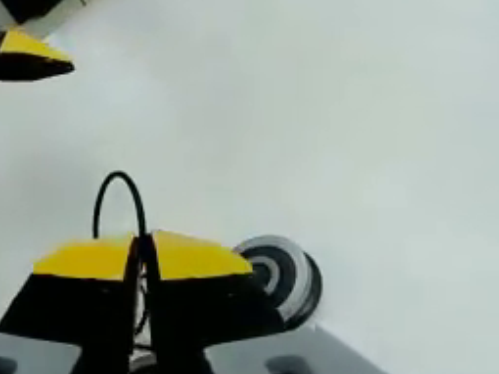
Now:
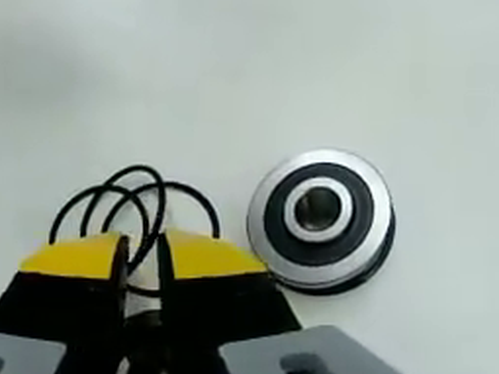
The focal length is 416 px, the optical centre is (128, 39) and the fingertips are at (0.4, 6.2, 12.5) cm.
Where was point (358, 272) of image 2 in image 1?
[290, 317]
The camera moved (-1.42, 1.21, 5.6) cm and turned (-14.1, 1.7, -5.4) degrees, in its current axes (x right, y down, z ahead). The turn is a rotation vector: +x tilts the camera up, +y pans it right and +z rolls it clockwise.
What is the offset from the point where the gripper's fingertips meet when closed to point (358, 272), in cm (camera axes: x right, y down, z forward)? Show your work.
In image 1: (290, 317)
Lens distortion: too large to triangulate
Depth: about 8.5 cm
Right of the camera: about 6.1 cm
Down from the camera: about 6.2 cm
From the fingertips = (right, down, depth) - fingertips = (6.1, 6.2, 8.5) - (0.4, 6.2, 12.5) = (5.7, 0.0, -4.0) cm
Between the fingers? no
